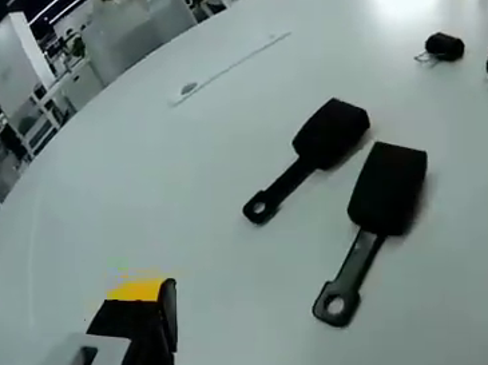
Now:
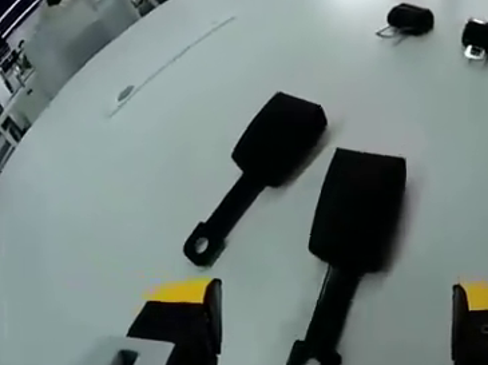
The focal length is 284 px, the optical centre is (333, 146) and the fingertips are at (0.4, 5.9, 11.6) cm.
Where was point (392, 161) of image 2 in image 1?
[417, 153]
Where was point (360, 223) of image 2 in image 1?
[387, 196]
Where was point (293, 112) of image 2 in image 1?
[343, 114]
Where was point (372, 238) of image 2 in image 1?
[397, 211]
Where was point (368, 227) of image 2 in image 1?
[393, 199]
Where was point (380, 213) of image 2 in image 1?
[403, 190]
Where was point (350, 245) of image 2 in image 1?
[379, 215]
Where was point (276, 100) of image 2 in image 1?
[329, 104]
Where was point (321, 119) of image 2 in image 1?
[365, 121]
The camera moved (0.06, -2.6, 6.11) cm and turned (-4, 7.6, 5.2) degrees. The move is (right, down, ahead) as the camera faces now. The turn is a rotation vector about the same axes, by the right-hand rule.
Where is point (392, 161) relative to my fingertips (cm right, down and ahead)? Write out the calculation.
In image 1: (417, 153)
Lens distortion: small
Corrected for the turn = (417, 153) rotated by (4, -7.6, -5.2) degrees = (377, 127)
Parallax in y = 127 − 161 = -34 px
Pixels from centre = 127 − 146 = -19 px
Depth = (focal length × move down − pixels from centre × move ahead) / parallax = (284 × (-2.6) − (-19) × 6.11) / (-34) = (-738.4 − (-116.09)) / (-34) = -622.31 / (-34) = 18.3 cm
Right of the camera = (x − centre x) × depth / focal length = (392 − 333) × 18.3 / 284 = 3.8 cm
Down from the camera = (y − centre y) × depth / focal length = (161 − 146) × 18.3 / 284 = 1.0 cm
From the fingertips = (right, down, depth) − fingertips = (3.8, 1.0, 18.3) − (0.4, 5.9, 11.6) = (3.4, -4.9, 6.7) cm
Between the fingers? no
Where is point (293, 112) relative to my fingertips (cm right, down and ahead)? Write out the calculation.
In image 1: (343, 114)
Lens distortion: small
Corrected for the turn = (343, 114) rotated by (4, -7.6, -5.2) degrees = (301, 94)
Parallax in y = 94 − 112 = -18 px
Pixels from centre = 94 − 146 = -52 px
Depth = (focal length × move down − pixels from centre × move ahead) / parallax = (284 × (-2.6) − (-52) × 6.11) / (-18) = (-738.4 − (-317.72)) / (-18) = -420.68 / (-18) = 23.4 cm
Right of the camera = (x − centre x) × depth / focal length = (293 − 333) × 23.4 / 284 = -3.3 cm
Down from the camera = (y − centre y) × depth / focal length = (112 − 146) × 23.4 / 284 = -2.8 cm
From the fingertips = (right, down, depth) − fingertips = (-3.3, -2.8, 23.4) − (0.4, 5.9, 11.6) = (-3.7, -8.7, 11.8) cm
Between the fingers? no
